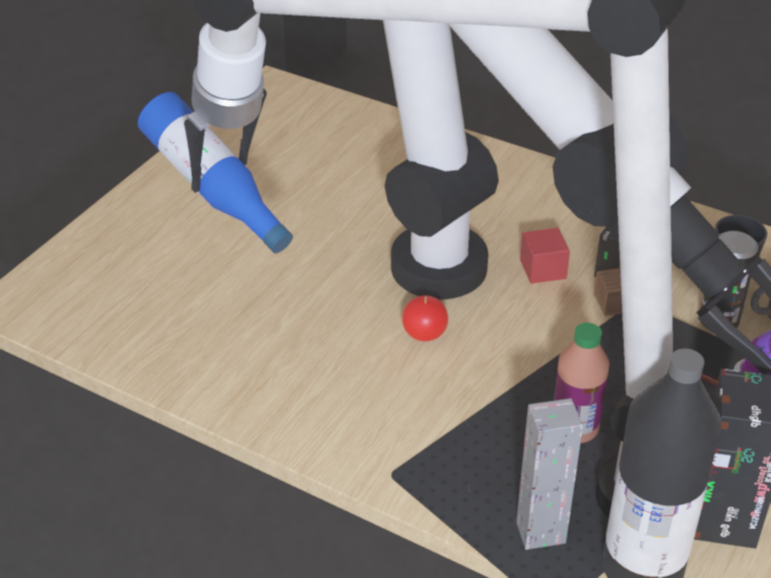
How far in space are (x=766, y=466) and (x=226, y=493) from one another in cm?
119.5

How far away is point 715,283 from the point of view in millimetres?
1347

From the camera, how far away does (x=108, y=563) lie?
2150 mm

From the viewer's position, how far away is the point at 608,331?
164.2 cm

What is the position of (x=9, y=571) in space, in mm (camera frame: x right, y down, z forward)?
(-637, 478, 2138)

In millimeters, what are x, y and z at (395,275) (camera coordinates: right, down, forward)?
(14, -18, 1708)

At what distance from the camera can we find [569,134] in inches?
53.76

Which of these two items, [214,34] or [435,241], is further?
[435,241]

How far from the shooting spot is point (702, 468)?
1204 mm

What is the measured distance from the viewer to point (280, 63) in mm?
3176

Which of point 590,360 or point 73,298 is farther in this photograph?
point 73,298

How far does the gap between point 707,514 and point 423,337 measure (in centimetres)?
42.6

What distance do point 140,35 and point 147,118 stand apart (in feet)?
6.917

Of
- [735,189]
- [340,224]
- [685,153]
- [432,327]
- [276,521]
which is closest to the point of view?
[685,153]

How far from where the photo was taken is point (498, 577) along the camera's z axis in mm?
1379

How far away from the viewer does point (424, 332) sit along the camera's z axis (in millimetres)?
1598

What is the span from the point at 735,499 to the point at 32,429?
4.825ft
